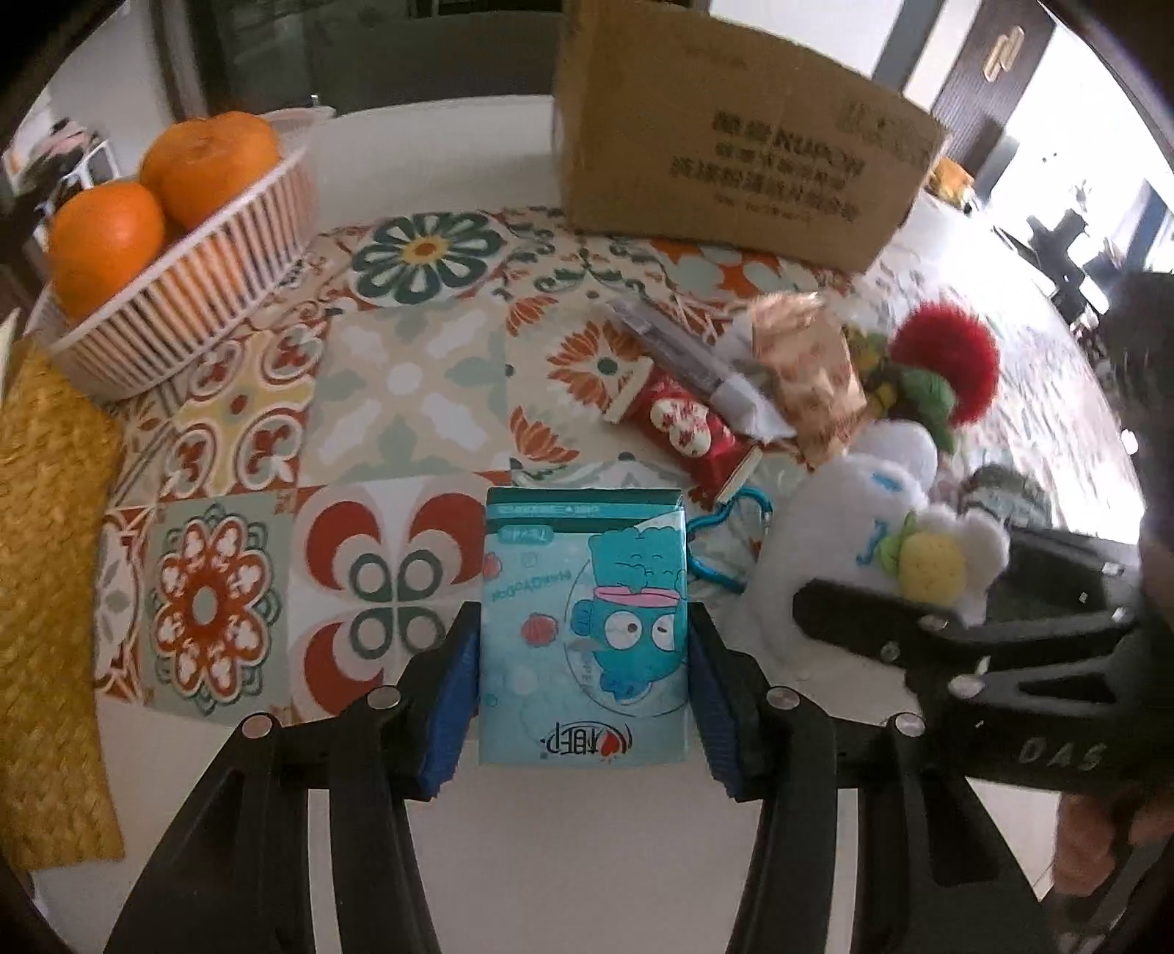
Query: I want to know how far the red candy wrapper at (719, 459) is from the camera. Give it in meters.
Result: It's roughly 0.171 m from the lens.
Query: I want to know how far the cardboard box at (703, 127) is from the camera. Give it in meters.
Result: It's roughly 0.165 m from the lens.
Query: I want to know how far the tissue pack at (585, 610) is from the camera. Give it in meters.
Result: It's roughly 0.103 m from the lens.
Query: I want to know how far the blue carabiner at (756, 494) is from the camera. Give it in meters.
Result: It's roughly 0.182 m from the lens.
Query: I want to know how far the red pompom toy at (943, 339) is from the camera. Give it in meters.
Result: It's roughly 0.170 m from the lens.
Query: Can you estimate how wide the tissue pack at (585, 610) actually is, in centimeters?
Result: Just about 4.9 cm.
